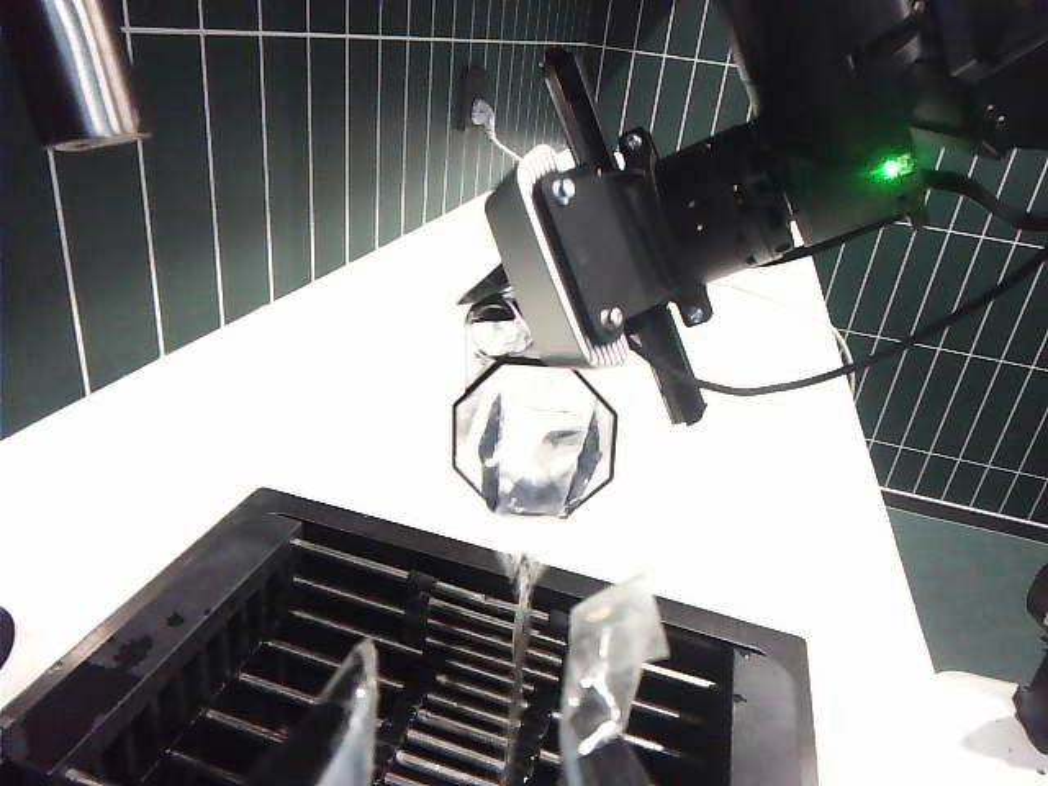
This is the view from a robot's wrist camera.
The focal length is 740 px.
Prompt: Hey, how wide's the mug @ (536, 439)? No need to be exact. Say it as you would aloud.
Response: Seventy-four millimetres

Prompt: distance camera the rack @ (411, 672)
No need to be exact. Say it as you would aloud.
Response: Four hundred ninety-nine millimetres

